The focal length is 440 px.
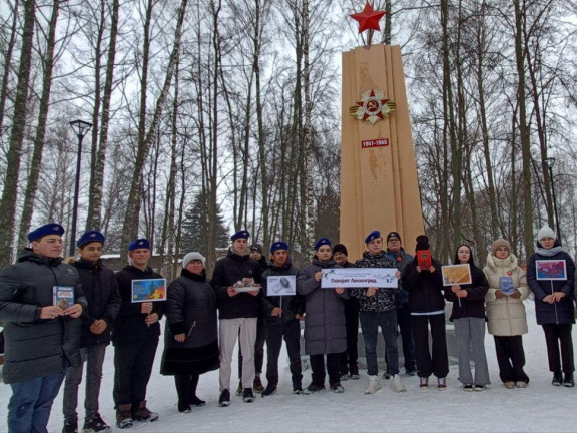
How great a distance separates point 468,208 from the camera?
29869 mm

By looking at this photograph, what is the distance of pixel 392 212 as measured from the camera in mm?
7864

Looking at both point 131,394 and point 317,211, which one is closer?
point 131,394

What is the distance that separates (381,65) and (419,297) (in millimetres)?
5192

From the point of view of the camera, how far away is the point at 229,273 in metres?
4.98

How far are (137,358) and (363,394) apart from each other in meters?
2.35

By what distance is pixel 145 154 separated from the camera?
40.3 feet

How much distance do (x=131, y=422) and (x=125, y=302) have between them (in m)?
1.11

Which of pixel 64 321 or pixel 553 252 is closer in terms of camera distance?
pixel 64 321

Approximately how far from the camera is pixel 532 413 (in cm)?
375

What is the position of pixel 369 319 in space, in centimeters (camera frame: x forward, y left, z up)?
(492, -91, -115)

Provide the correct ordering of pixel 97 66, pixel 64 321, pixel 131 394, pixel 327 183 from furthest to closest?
1. pixel 327 183
2. pixel 97 66
3. pixel 131 394
4. pixel 64 321

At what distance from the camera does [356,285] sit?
4.79 meters

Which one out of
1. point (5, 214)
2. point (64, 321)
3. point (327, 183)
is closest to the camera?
point (64, 321)

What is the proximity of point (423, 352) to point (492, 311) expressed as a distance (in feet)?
3.01

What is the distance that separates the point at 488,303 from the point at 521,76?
32.8 ft

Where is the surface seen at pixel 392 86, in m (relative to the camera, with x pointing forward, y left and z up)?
(8.38, -2.00, 2.50)

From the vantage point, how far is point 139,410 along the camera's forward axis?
4.33 m

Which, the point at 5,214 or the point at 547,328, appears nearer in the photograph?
the point at 547,328

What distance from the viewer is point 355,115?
8349 millimetres

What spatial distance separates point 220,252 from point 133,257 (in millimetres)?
40798

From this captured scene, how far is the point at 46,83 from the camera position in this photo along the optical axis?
10778 mm

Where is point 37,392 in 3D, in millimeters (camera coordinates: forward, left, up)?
(3438, 1874, -1318)
